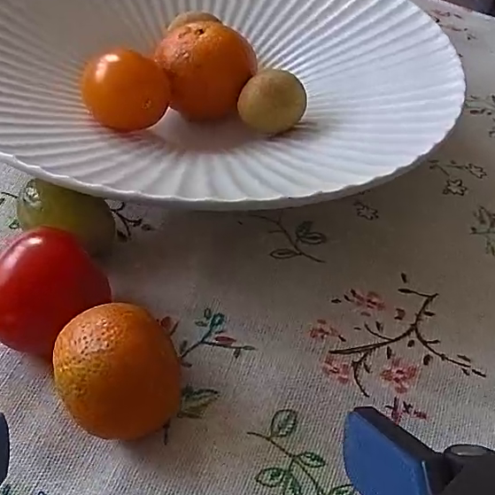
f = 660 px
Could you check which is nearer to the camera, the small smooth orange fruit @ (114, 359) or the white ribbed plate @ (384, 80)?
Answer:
the small smooth orange fruit
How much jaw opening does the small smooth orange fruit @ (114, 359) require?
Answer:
3.2 cm
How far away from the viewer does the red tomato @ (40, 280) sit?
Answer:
18.1 cm
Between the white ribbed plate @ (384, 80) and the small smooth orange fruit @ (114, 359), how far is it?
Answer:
17.1 cm
